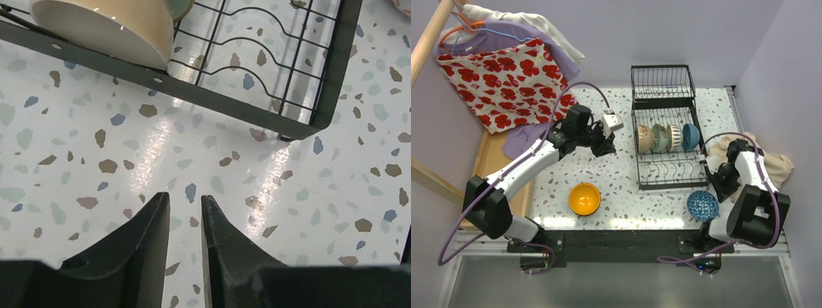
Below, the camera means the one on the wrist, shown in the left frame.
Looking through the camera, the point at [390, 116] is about 14.1 inches away.
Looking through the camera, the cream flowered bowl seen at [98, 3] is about 8.2 inches away.
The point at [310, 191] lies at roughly 13.3 inches from the camera.
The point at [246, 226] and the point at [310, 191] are 3.1 inches apart.
